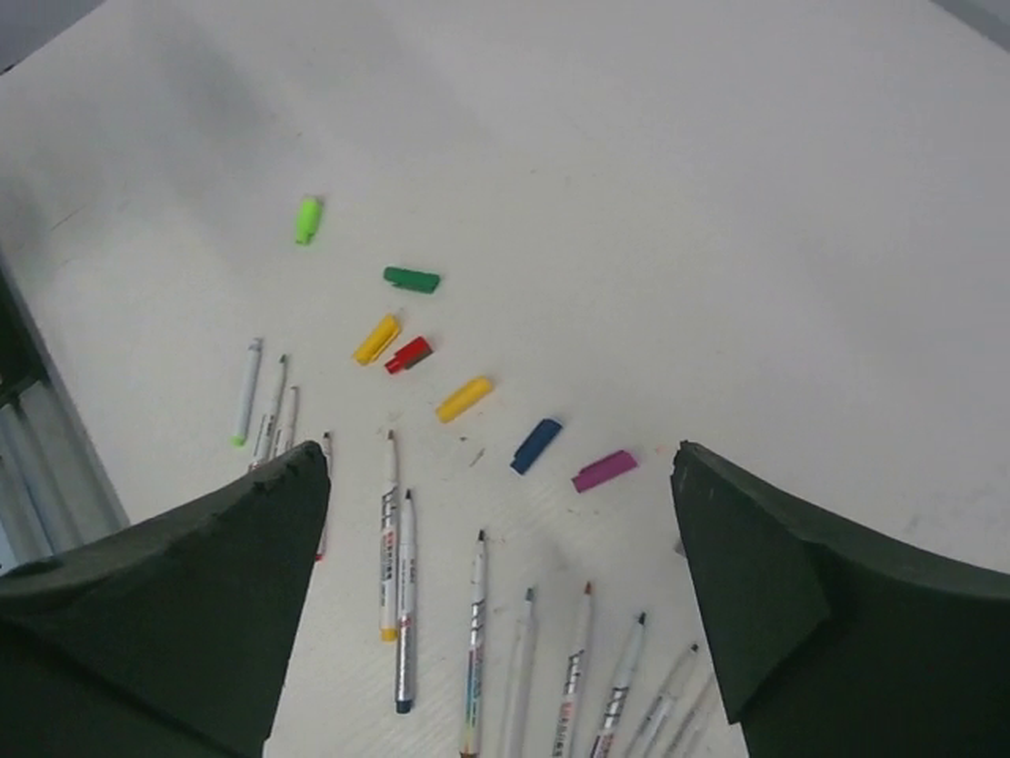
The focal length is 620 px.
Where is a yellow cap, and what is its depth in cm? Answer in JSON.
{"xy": [475, 387], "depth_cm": 41.8}
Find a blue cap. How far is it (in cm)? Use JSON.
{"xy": [548, 427], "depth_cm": 40.2}
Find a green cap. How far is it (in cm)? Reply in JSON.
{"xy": [401, 277], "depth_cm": 45.4}
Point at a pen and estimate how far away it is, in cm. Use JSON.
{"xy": [579, 646], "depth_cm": 36.4}
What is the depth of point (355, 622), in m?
0.40
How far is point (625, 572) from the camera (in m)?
0.38
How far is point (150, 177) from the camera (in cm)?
53.5
